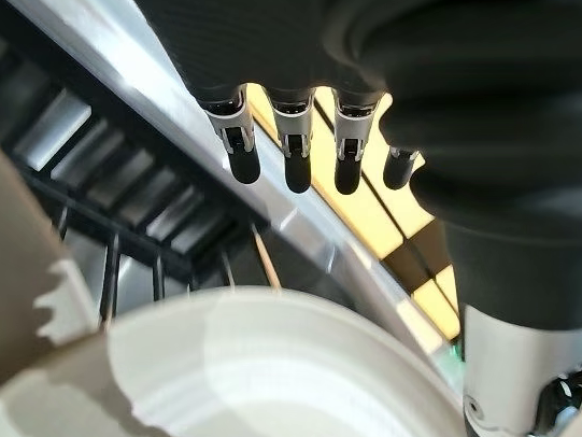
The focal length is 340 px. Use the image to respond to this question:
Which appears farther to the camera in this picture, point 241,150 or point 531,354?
point 241,150

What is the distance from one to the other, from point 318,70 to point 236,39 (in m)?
0.019

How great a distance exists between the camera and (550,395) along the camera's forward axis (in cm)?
6.3

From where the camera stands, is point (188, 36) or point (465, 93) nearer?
point (465, 93)

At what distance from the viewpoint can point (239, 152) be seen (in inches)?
6.47

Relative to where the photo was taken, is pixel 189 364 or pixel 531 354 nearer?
pixel 531 354

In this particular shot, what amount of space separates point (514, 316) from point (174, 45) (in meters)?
0.094

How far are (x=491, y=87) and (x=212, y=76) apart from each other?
7.0cm

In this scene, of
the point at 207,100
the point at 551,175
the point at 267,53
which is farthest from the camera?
the point at 207,100

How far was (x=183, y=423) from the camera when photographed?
0.516 ft

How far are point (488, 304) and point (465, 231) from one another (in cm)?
1.6

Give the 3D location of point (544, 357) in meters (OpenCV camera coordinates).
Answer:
(0.049, 0.027, 0.060)

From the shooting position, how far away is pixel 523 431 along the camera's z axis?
6.8 centimetres

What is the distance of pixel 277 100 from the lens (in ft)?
0.475

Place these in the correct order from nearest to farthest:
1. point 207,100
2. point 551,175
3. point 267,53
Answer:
point 551,175 < point 267,53 < point 207,100

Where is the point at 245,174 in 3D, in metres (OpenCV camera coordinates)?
(-0.023, -0.022, 0.175)

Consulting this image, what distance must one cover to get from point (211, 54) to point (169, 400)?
0.494 ft

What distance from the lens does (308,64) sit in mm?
79

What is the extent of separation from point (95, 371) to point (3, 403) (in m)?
0.031

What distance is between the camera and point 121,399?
0.488 feet

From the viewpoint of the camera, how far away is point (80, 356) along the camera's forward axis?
0.463ft

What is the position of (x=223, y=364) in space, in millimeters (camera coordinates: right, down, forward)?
(-34, 74, 165)

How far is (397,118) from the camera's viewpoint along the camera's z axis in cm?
6.2
